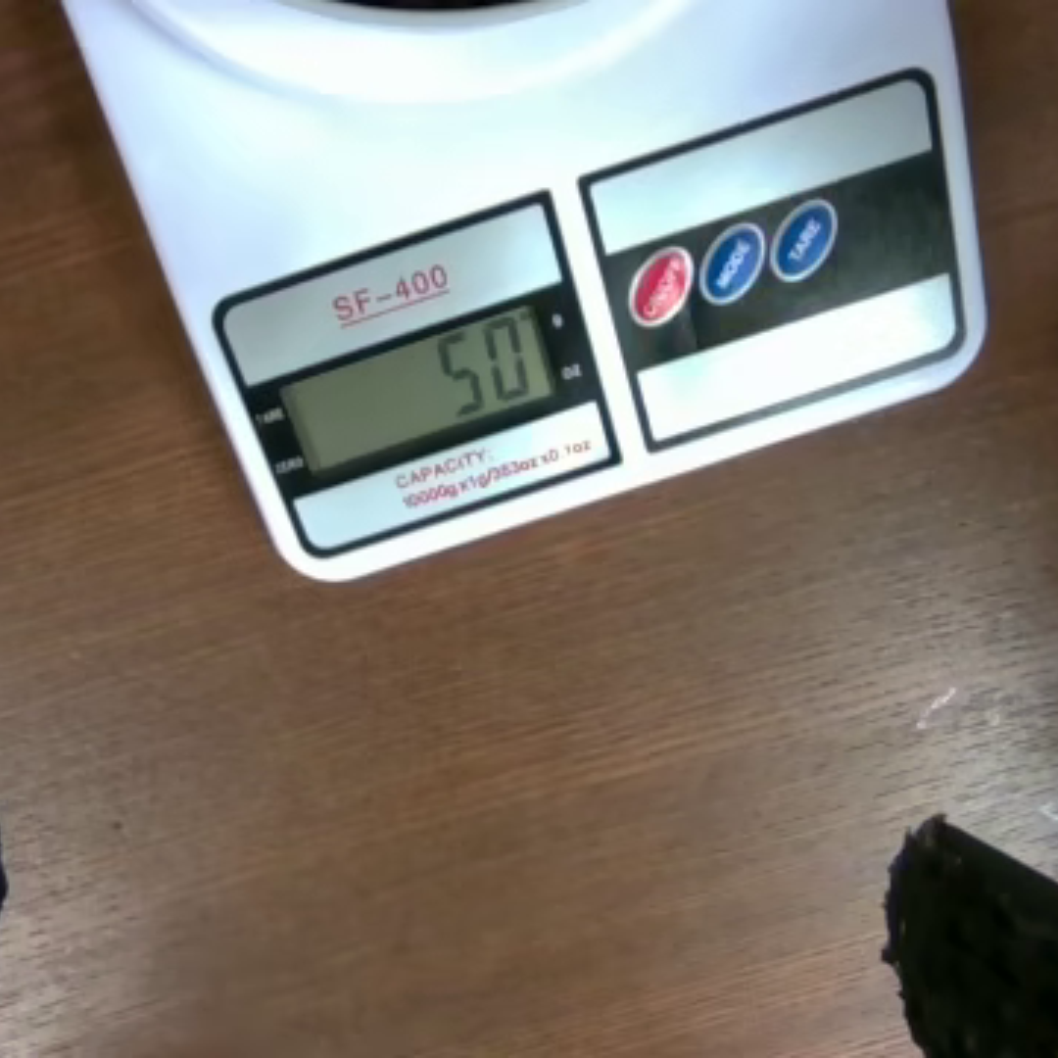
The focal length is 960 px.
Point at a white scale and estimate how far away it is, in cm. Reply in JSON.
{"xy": [562, 233], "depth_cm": 18.1}
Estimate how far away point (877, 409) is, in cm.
21.1
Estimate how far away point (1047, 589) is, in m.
0.221
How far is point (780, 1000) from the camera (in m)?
0.243
